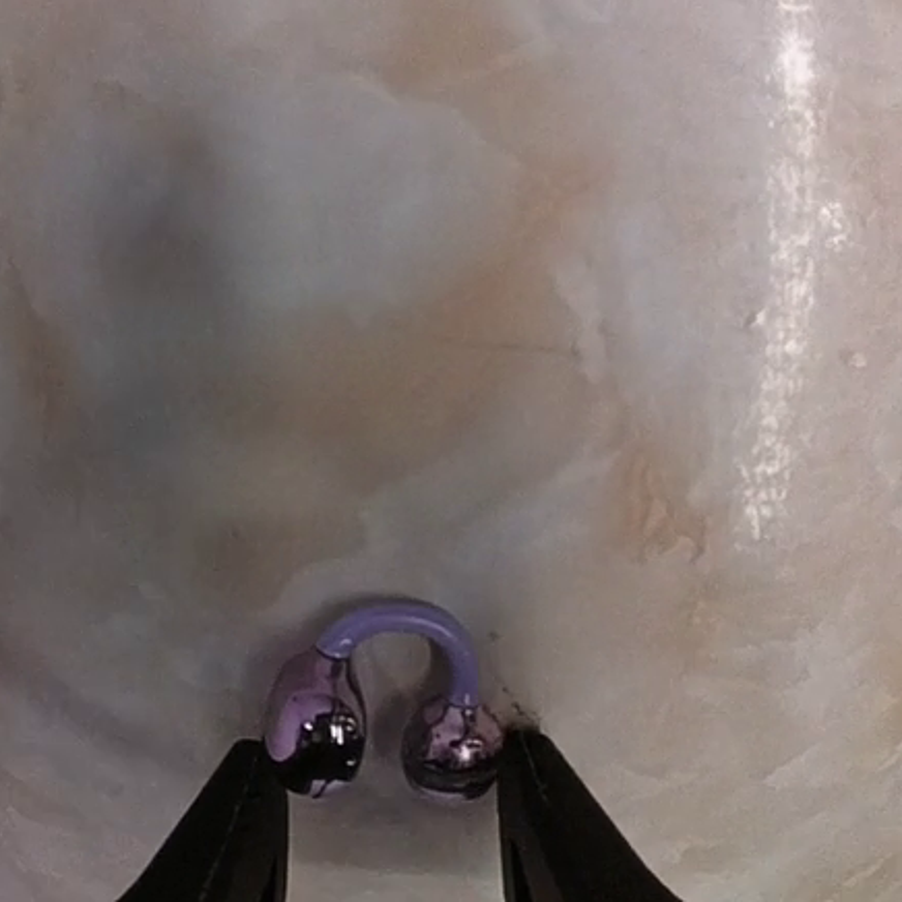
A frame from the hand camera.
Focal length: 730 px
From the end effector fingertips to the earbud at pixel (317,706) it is 1.8 centimeters.
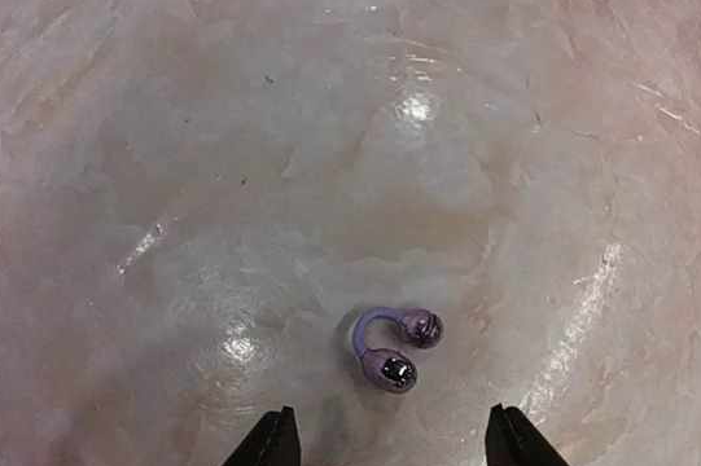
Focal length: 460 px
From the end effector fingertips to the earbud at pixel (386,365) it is 4.6 centimeters.
